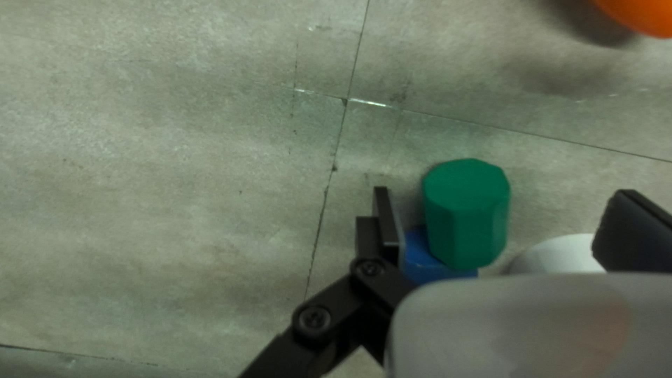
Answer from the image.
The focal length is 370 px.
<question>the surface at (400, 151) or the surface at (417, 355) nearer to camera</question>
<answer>surface at (417, 355)</answer>
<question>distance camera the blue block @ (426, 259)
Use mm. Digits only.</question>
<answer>197</answer>
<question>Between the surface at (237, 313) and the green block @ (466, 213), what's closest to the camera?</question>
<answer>green block @ (466, 213)</answer>
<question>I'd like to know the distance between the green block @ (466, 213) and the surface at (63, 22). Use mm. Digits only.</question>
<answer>188</answer>
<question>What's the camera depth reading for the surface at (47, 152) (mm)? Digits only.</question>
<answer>200</answer>
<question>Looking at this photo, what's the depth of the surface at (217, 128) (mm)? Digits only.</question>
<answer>184</answer>
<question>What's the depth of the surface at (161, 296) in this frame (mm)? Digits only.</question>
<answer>282</answer>
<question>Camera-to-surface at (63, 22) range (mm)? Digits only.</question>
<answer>156</answer>
